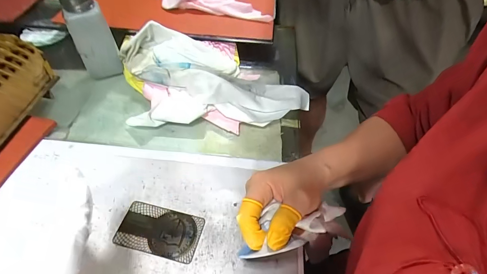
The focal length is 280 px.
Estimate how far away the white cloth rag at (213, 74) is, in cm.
42.8
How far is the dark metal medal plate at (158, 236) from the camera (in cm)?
29.6
